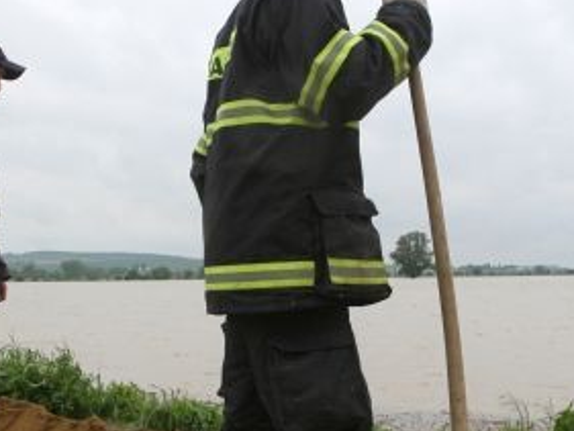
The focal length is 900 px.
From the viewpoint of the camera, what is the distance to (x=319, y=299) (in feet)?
8.93

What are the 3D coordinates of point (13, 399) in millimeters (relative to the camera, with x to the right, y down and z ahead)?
(-2374, 1592, 7727)

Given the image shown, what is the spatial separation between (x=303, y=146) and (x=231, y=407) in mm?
1024

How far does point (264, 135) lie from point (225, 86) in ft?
0.95

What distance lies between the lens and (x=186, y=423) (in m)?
7.85

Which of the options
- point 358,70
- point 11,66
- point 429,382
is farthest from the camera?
point 429,382

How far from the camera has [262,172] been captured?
2801 mm

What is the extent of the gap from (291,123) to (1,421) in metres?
5.18

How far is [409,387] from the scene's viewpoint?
12599 mm

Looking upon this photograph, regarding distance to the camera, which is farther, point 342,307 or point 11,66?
point 11,66

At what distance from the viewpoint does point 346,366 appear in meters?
2.79

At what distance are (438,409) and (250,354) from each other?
789cm

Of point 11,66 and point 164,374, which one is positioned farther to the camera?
point 164,374

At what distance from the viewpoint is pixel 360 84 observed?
106 inches

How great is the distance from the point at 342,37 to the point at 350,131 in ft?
1.10

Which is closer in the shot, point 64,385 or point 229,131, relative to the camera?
point 229,131

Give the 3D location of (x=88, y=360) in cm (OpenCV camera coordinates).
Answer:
(-356, 260, 1607)

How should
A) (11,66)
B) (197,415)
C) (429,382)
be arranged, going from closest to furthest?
(11,66) → (197,415) → (429,382)

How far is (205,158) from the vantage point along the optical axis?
3.48 metres

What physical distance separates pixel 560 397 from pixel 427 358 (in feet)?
16.0

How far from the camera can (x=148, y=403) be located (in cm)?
810

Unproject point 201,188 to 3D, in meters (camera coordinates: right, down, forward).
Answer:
(-0.34, -0.10, 3.51)

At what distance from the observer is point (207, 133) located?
3.30 meters
